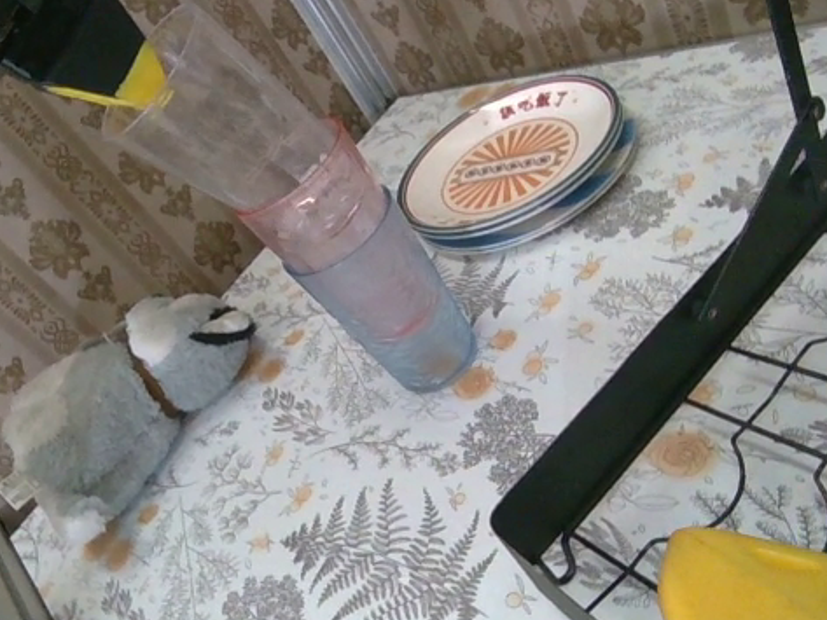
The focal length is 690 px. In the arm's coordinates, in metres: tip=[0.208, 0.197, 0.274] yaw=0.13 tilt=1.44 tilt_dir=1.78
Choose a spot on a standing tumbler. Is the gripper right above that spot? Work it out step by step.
Standing tumbler: pixel (387, 299)
Spot straight below the gripper: below the image
Offset right in the image ~ -0.045 m
Offset up in the image ~ 0.299 m
Image right, in the arm's axes = (cos(yaw), sin(yaw)) = (cos(0.13), sin(0.13)) = (0.992, 0.130)
Image up, in the arm's axes = (-sin(yaw), cos(yaw)) = (-0.130, 0.992)
Move = offset right * image right + offset up * image up = -0.045 * (0.992, 0.130) + 0.299 * (-0.130, 0.992) = (-0.084, 0.291) m
New position = tip + move = (0.208, 0.197) + (-0.084, 0.291) = (0.124, 0.488) m
Length of the move = sqrt((-0.084)**2 + 0.291**2) = 0.303 m
Lined up (within 0.02 m)? 0.303 >= 0.02, so no
